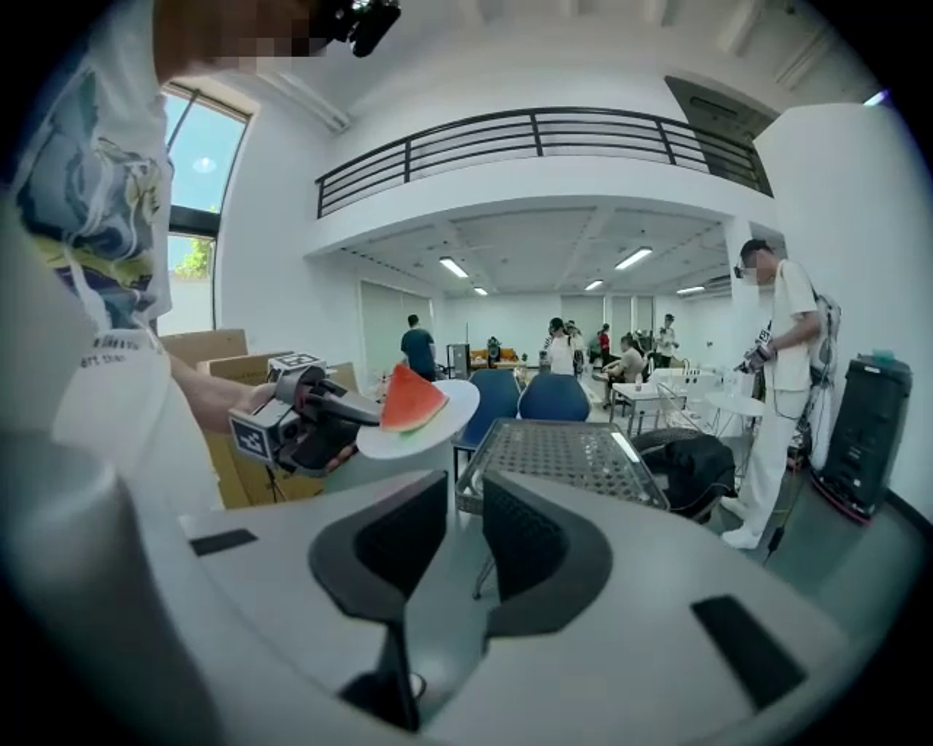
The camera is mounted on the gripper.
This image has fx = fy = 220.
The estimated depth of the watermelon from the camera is 23.4 centimeters.
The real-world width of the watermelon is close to 5.6 centimeters.
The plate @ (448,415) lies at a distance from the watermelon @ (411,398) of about 4.4 centimeters.
